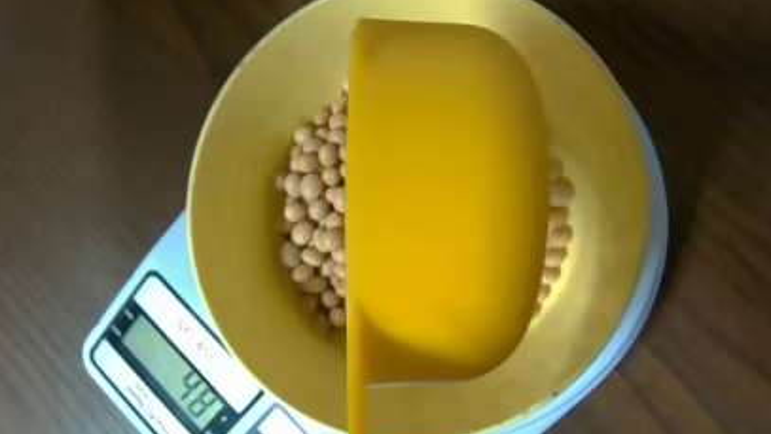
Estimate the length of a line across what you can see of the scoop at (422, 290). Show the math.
Actual span ≈ 3.0 cm
Endpoints: (349, 290), (537, 290)
Span in pixels = 537 − 349 = 188 px
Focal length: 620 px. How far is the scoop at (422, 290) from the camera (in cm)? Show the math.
Depth = focal length × actual span / span in pixels = 620 × 3.0 / 188 = 9.9 cm
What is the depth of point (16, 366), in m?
0.29
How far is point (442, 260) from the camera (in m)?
0.09
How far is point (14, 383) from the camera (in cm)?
29.5
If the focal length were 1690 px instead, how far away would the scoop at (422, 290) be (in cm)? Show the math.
Depth = focal length × actual span / span in pixels = 1690 × 3.0 / 188 = 27.0 cm
